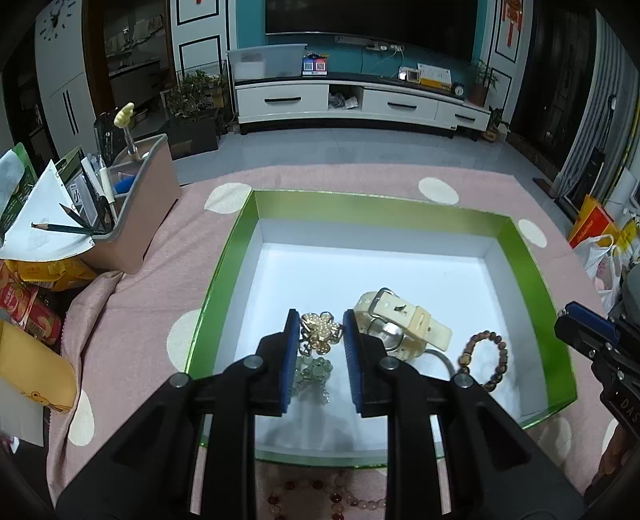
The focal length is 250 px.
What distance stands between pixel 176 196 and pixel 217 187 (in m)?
0.069

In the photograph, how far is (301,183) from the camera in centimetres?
34.6

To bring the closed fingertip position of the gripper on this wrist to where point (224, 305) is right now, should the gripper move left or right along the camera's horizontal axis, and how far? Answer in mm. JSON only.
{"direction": "left", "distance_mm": 69}

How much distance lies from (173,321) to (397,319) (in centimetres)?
20.2

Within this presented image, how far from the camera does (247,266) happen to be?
0.715ft

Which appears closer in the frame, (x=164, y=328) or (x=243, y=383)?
(x=243, y=383)

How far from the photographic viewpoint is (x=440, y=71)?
145.9 cm

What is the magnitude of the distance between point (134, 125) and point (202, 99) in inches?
64.97

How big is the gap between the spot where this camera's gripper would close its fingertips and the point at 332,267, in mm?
123

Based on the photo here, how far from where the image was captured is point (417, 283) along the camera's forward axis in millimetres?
240

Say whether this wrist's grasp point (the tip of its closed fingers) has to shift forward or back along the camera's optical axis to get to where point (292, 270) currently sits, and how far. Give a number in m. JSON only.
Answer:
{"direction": "forward", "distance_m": 0.116}

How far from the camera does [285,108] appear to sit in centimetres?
141.3

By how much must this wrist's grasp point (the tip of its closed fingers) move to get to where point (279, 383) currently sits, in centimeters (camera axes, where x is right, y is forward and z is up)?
(-1.3, -5.8, -0.8)

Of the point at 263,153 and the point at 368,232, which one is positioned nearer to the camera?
the point at 368,232

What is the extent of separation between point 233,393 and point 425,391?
0.194 feet

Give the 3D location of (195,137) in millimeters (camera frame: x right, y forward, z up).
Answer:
(-783, 1284, 728)

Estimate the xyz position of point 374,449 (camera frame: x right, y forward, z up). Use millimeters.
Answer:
(41, 138, -148)

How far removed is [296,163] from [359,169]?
991 mm

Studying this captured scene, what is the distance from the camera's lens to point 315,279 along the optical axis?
0.241 m

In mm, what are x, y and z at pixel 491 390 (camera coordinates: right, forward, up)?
(155, 156, -124)

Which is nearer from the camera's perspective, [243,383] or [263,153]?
[243,383]

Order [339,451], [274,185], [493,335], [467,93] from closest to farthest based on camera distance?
1. [339,451]
2. [493,335]
3. [274,185]
4. [467,93]

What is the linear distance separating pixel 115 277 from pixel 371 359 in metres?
0.298

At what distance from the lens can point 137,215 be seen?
0.759 ft

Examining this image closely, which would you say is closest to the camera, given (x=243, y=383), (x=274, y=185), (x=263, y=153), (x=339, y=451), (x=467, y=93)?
(x=243, y=383)

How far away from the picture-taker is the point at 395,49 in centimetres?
133.8

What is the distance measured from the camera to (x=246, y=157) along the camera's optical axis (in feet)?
4.341
